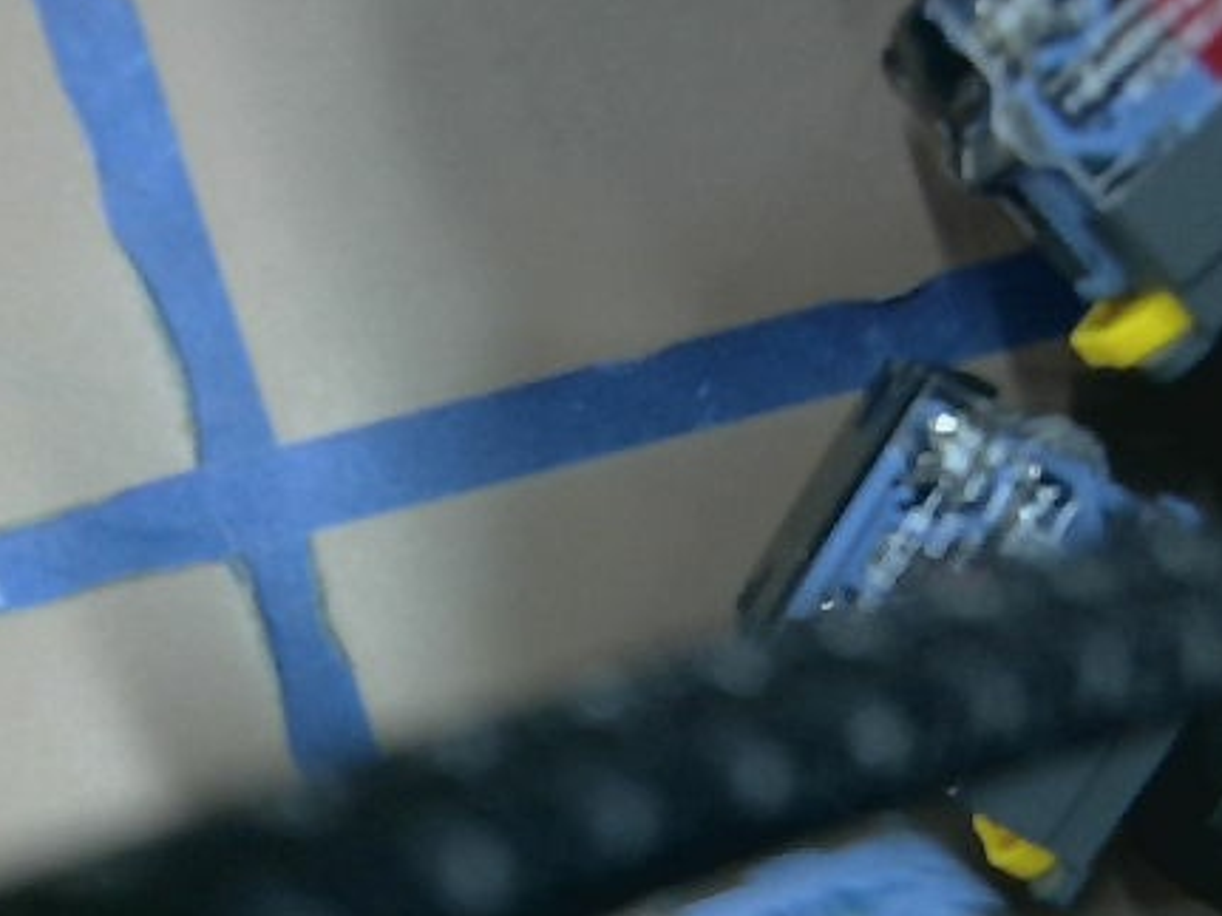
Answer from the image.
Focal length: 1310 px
Question: Give an estimate of the overall length of the yellow cap at (1132, 330).
Answer: It measures roughly 0.4 inches.

